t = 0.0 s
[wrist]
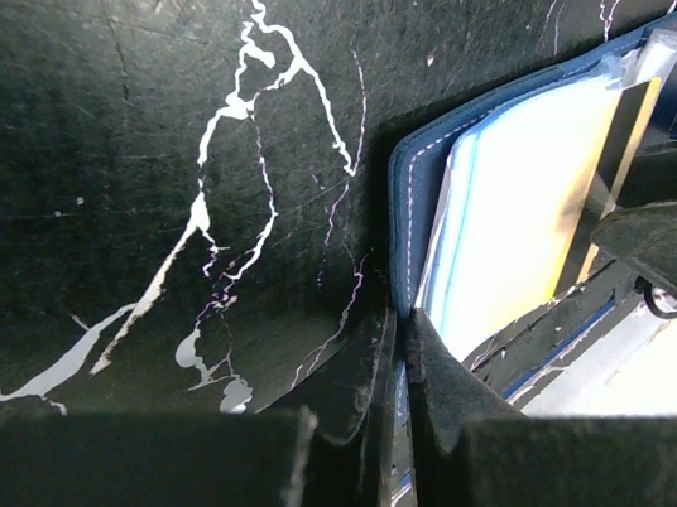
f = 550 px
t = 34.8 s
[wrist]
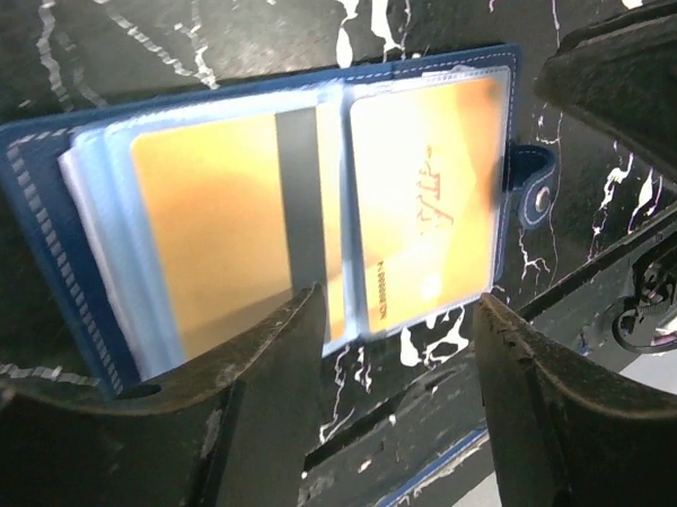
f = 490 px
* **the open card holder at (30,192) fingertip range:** 9.5 cm
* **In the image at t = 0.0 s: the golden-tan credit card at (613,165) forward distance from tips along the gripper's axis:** 4.9 cm
